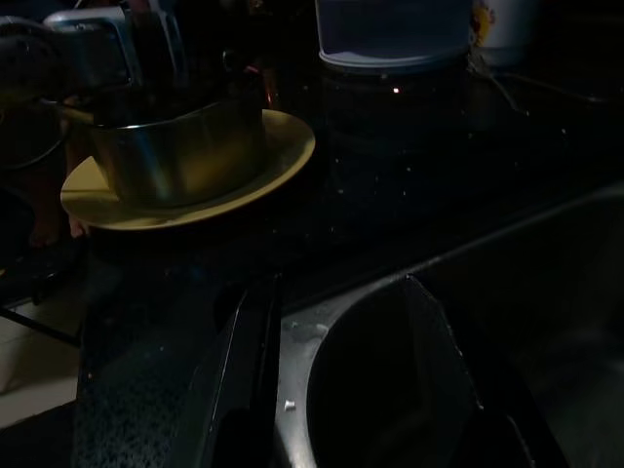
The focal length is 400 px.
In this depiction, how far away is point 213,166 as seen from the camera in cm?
28.6

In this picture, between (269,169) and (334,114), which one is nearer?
(269,169)

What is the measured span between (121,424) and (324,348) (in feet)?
0.341

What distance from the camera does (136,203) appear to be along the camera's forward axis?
294mm

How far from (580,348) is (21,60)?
0.496m

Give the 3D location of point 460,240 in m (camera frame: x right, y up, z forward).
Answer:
(0.102, -0.011, 0.276)

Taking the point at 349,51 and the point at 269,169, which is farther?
the point at 349,51

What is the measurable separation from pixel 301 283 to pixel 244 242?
0.052m

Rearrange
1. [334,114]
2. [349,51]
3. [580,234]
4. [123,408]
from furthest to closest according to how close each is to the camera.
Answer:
1. [349,51]
2. [334,114]
3. [580,234]
4. [123,408]

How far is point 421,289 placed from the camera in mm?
101

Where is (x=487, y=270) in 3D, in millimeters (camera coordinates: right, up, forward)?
(129, -35, 295)

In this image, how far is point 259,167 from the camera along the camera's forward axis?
0.319 metres

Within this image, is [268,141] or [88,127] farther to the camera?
[268,141]

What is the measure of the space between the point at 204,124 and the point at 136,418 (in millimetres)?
182

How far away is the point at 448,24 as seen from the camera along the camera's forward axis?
19.99 inches

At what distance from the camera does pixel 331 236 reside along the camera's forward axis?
0.260 metres

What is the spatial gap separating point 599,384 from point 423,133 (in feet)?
0.939

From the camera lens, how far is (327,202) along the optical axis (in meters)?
0.294

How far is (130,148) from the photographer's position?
267 millimetres

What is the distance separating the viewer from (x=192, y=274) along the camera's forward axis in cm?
24.4

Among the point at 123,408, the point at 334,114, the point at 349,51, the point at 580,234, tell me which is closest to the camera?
the point at 123,408

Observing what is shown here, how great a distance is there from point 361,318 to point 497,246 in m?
0.120

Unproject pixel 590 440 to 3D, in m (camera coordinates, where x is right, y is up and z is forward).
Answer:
(0.238, -0.187, 0.341)
